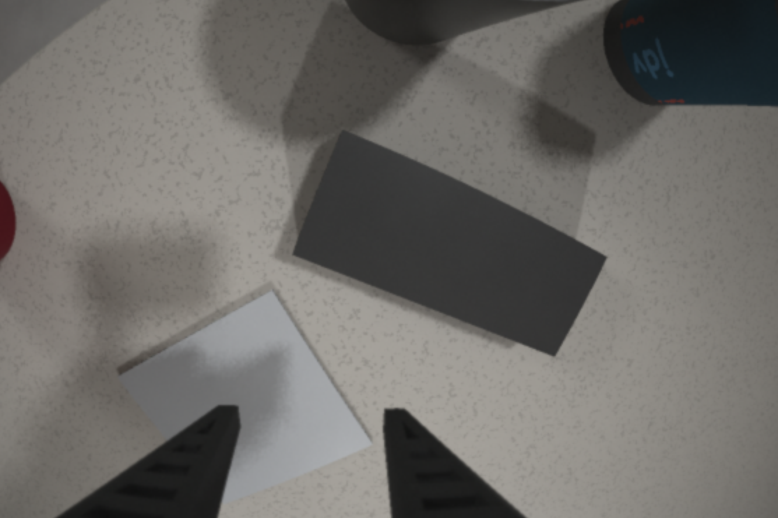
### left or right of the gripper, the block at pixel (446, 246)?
right

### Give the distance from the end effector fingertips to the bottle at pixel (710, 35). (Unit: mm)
171

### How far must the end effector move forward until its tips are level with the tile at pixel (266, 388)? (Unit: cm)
9.7

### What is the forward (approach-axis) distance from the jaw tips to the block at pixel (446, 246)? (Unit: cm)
7.3

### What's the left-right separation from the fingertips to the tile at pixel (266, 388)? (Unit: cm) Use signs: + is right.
-2.9

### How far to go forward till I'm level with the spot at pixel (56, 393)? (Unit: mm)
96

